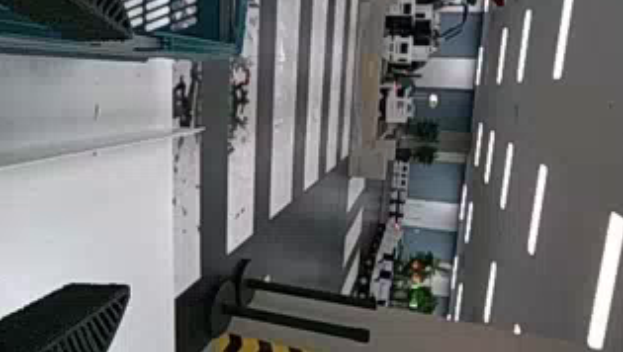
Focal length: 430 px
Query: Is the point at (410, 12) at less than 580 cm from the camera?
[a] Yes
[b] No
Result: b
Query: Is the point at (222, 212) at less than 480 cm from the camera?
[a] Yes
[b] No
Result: a
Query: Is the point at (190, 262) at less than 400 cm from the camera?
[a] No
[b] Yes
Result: b
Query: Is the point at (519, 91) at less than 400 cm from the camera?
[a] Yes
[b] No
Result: b
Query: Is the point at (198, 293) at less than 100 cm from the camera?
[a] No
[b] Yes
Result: a
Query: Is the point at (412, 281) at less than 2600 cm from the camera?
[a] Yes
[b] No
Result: a
